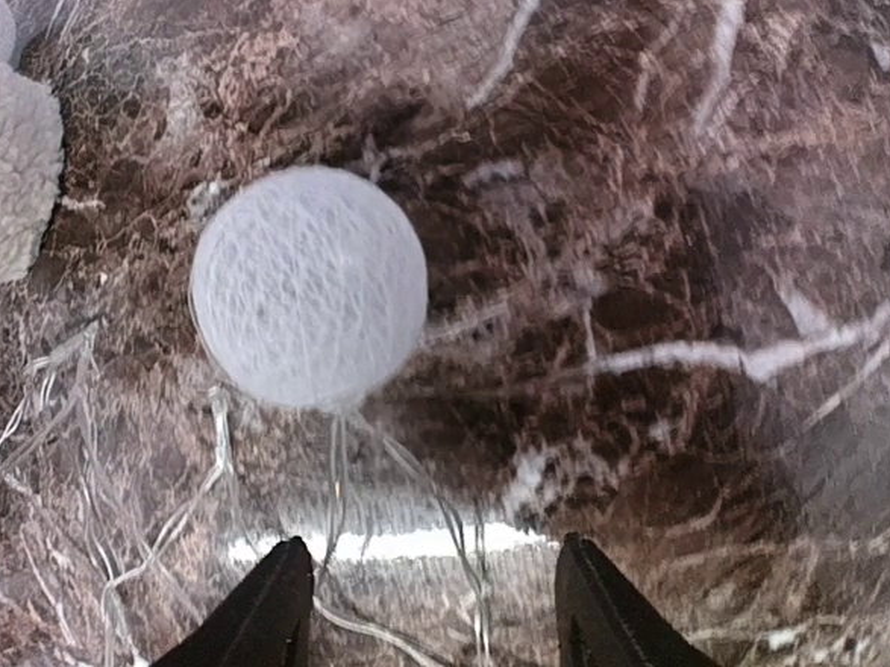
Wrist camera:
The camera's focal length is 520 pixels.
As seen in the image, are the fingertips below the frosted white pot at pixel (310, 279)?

Yes.

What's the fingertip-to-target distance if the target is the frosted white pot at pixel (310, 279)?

Around 6.2 centimetres, I'd say.

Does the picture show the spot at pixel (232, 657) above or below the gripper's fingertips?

In the picture, the spot at pixel (232, 657) is below the gripper's fingertips.

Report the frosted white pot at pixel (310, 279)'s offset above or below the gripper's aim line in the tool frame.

It's 4.9 centimetres up.

